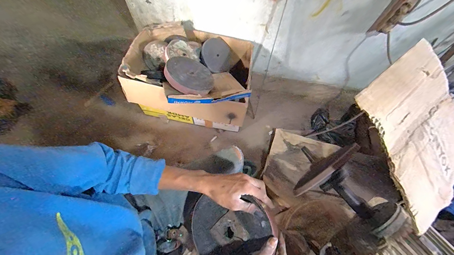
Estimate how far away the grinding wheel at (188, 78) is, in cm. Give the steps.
Edges: (164, 76), (212, 76)
True span ≈ 19.9 cm
Span in pixels = 212 - 164 = 48 px
Focal length ≈ 190 px
Distance = focal length · true span / span in pixels = 190 · 19.9 / 48 = 78.8 cm
